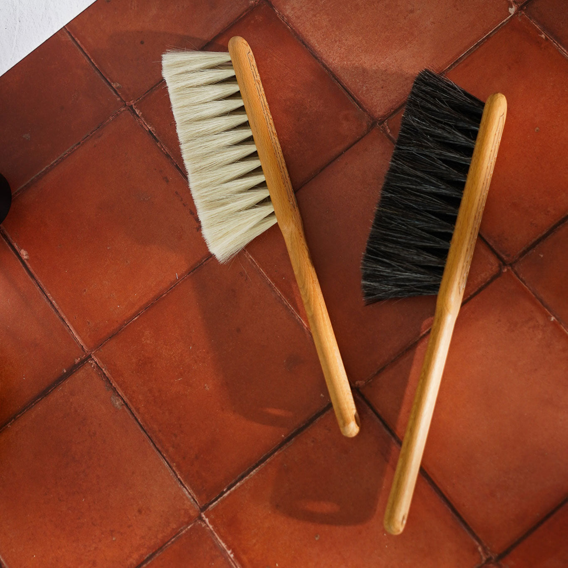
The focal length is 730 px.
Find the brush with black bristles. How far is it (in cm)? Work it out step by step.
Pixel: (429, 234)
Edges: (395, 534), (446, 80)
Size in pixels = √((446 - 395)² + (534 - 80)²) = 457 px
Actual size ≈ 35.7 cm
Depth = focal length · actual size / size in pixels = 730 · 35.7 / 457 = 57.0 cm
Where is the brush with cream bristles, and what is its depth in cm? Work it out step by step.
Pixel: (247, 181)
Edges: (190, 51), (355, 434)
Size in pixels = √((355 - 190)² + (434 - 51)²) = 417 px
Actual size ≈ 34.5 cm
Depth = focal length · actual size / size in pixels = 730 · 34.5 / 417 = 60.4 cm
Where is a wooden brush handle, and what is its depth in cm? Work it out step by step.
Pixel: (445, 311)
Edges: (391, 532), (497, 93)
Size in pixels = √((497 - 391)² + (532 - 93)²) = 452 px
Actual size ≈ 33.8 cm
Depth = focal length · actual size / size in pixels = 730 · 33.8 / 452 = 54.6 cm
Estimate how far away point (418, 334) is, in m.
0.586
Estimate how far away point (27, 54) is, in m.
0.679
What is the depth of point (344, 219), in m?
0.607
